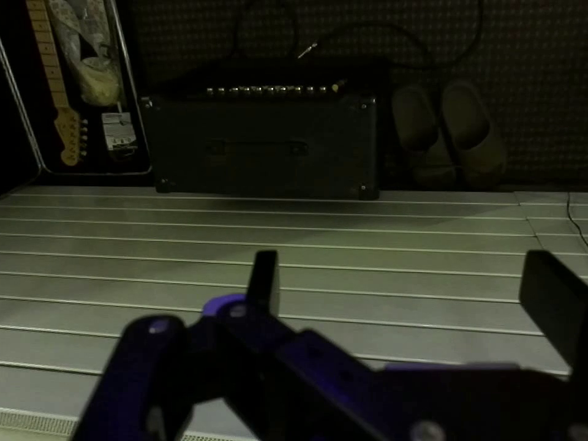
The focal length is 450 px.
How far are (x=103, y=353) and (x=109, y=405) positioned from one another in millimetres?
494

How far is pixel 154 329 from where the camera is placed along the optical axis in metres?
0.107

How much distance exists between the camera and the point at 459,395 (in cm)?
8.7

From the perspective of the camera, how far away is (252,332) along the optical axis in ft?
0.353

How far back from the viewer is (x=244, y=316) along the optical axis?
0.375ft

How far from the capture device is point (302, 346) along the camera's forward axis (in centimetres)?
9.4

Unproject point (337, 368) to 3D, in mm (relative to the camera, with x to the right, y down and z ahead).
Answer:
(9, 29, 87)

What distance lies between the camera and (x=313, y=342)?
96mm

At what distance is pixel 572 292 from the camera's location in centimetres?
12.6

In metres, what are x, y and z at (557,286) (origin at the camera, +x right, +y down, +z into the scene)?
(0.081, 0.020, 0.133)

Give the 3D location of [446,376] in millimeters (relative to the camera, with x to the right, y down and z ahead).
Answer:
(32, 33, 93)

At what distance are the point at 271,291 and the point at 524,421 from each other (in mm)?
71

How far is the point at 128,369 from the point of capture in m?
0.096

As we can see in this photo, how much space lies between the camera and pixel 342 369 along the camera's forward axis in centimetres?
8.8
